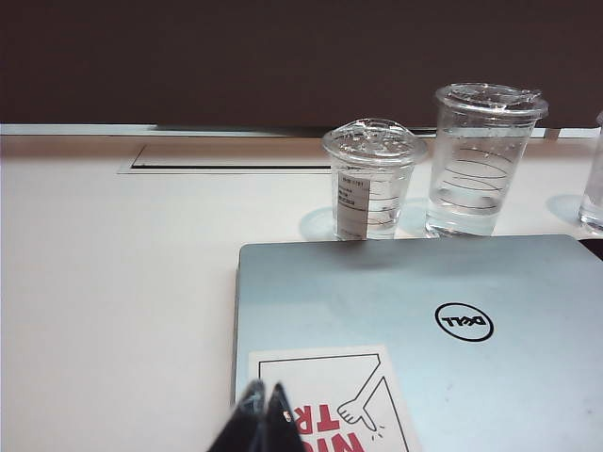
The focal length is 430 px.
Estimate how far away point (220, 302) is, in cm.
34.8
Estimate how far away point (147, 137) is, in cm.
68.0
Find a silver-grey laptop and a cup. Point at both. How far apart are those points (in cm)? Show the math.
Silver-grey laptop: at (488, 324), depth ≈ 31.0 cm
Cup: at (486, 121), depth ≈ 36.2 cm
Gap across the image ≈ 16.0 cm
Depth gap = 36.2 - 31.0 = 5.2 cm
Total distance = sqrt(gap across the image^2 + depth gap^2) = sqrt(16.0^2 + 5.2^2) = 16.8 cm
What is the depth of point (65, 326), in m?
0.318
